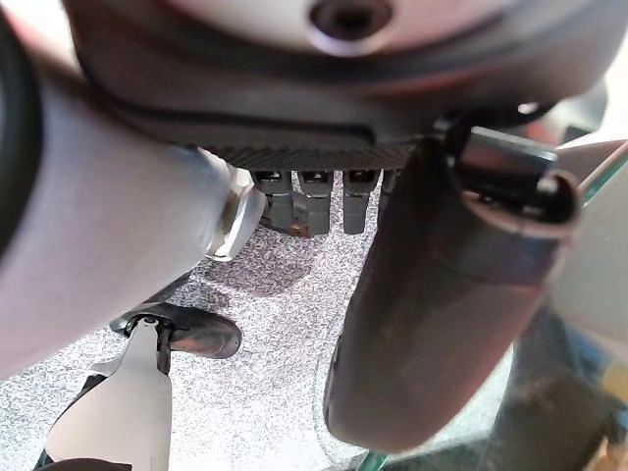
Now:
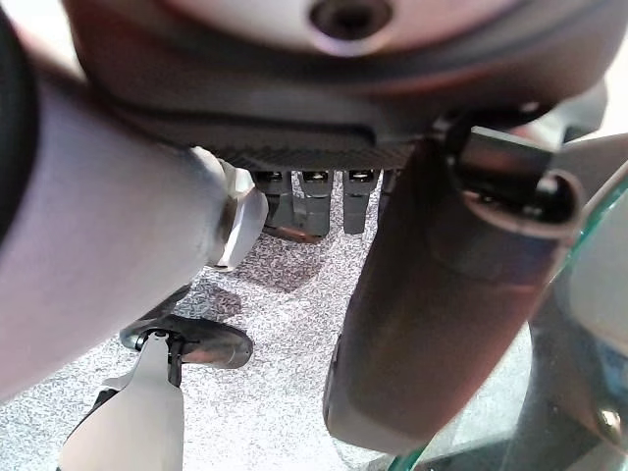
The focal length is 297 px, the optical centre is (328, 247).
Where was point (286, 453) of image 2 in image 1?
[269, 446]
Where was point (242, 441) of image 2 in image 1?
[227, 432]
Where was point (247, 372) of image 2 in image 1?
[235, 363]
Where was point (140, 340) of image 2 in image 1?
[129, 326]
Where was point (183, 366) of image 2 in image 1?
[172, 354]
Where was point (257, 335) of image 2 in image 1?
[247, 326]
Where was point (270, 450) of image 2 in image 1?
[254, 443]
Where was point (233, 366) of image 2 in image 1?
[221, 356]
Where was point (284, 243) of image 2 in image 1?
[278, 236]
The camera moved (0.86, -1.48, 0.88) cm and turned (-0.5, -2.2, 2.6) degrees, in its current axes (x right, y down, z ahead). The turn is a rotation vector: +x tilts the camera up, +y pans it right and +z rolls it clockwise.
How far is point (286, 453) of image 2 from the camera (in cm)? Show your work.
Match in image 1: (269, 446)
Lens distortion: small
Without the rotation = (269, 446) rotated by (0.5, 2.2, -2.6) degrees = (290, 443)
Parallax in y = 443 - 453 = -10 px
Pixels from centre = 443 - 247 = 196 px
Depth = (focal length × move down - pixels from centre × move ahead) / parallax = (297 × (-1.48) - 196 × 0.88) / (-10) = (-439.56 - 172.48) / (-10) = -612.04 / (-10) = 61.2 cm
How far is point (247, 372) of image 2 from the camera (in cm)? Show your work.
Match in image 1: (235, 363)
Lens distortion: small
Without the rotation = (235, 363) rotated by (0.5, 2.2, -2.6) degrees = (253, 363)
Parallax in y = 363 - 372 = -9 px, too small to triangulate
Depth by eye ≈ 56.2 cm
